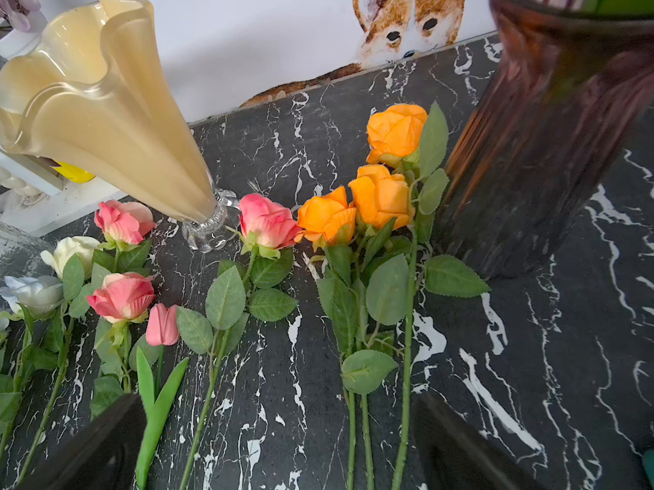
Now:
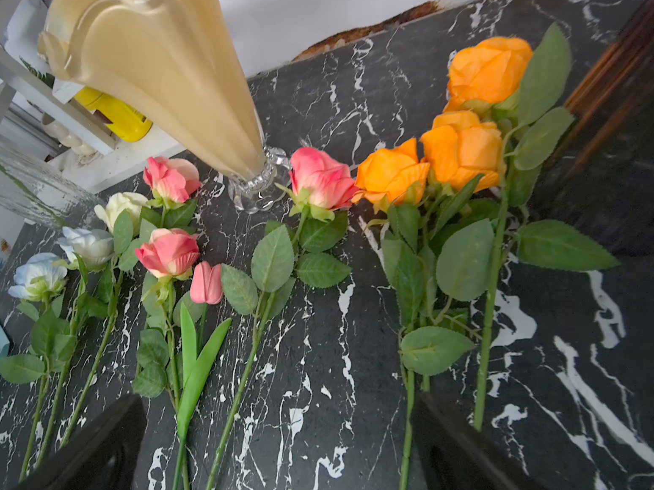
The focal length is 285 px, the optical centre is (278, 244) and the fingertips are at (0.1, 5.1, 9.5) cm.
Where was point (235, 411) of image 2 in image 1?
[195, 451]
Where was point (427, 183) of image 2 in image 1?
[356, 223]
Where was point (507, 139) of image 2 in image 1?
[412, 187]
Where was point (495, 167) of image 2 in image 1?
[406, 210]
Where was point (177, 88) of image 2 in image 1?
[127, 152]
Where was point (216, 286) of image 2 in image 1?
[172, 327]
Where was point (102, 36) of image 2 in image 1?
[53, 115]
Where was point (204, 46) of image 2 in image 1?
[151, 116]
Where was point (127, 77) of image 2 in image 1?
[78, 145]
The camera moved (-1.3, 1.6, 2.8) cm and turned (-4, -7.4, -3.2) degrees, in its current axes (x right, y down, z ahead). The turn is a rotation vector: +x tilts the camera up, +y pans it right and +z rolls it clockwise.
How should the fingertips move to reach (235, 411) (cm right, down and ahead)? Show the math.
In image 1: (195, 451)
Lens distortion: small
Corrected for the turn = (195, 451) rotated by (4, 7.4, 3.2) degrees = (227, 413)
Disparity in x = 227 - 235 = -8 px, too small to triangulate
Depth by eye ~ 26.9 cm
Right of the camera ~ -4.1 cm
Down from the camera ~ 14.7 cm
From the fingertips = (right, down, depth) - fingertips = (-4.1, 14.7, 26.9) - (0.1, 5.1, 9.5) = (-4.2, 9.6, 17.4) cm
Is that point where the fingertips would close? no
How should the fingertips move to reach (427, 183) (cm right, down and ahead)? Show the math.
In image 1: (356, 223)
Lens distortion: small
Corrected for the turn = (356, 223) rotated by (4, 7.4, 3.2) degrees = (400, 207)
Disparity in x = 400 - 427 = -27 px
Pixels from centre = 400 - 278 = 122 px
Depth = (focal length * move right - pixels from centre * move ahead) / disparity = (285 * (-1.3) - 122 * 2.8) / (-27) = (-370.5 - 341.6) / (-27) = -712.1 / (-27) = 26.4 cm
Right of the camera ~ 13.9 cm
Down from the camera ~ -5.3 cm
From the fingertips = (right, down, depth) - fingertips = (13.9, -5.3, 26.4) - (0.1, 5.1, 9.5) = (13.8, -10.4, 16.9) cm
Is that point where the fingertips would close? no
